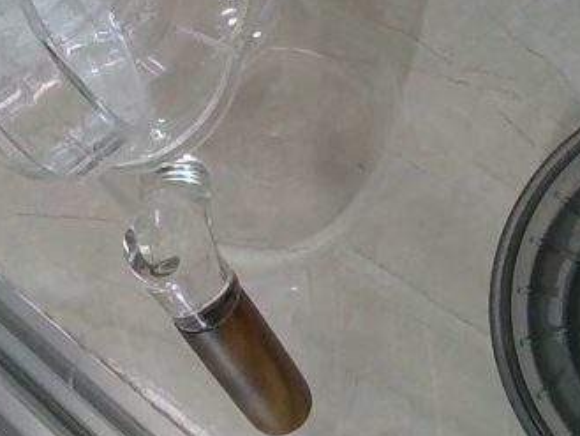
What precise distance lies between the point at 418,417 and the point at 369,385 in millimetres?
20

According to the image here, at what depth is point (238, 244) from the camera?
0.893 ft

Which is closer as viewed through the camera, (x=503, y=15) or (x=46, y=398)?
(x=503, y=15)

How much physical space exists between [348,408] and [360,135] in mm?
102

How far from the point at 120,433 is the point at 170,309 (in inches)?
4.96

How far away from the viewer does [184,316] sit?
168mm

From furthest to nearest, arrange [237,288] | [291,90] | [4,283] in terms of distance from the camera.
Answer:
[4,283] > [291,90] > [237,288]

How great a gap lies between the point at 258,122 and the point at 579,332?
0.491ft

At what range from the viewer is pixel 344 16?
0.925 feet

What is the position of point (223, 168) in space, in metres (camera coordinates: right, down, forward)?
(-0.028, -0.020, 0.283)

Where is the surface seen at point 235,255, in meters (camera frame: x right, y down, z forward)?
(-0.022, 0.015, 0.272)

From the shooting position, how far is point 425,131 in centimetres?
26.0

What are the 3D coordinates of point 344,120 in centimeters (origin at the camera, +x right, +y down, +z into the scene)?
(2.1, -3.7, 27.1)

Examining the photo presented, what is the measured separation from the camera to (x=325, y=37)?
0.282 m

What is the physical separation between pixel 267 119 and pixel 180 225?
12.7 centimetres

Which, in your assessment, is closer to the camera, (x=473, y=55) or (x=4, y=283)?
(x=473, y=55)

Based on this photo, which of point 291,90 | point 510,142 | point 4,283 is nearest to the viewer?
point 510,142

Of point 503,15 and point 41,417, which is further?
point 41,417

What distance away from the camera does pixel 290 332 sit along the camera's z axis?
0.257m

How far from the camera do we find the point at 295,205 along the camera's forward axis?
0.269 meters

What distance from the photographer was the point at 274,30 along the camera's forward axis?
29.1 centimetres

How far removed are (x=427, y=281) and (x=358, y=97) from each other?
0.076 m

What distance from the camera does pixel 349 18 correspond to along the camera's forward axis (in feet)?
0.922
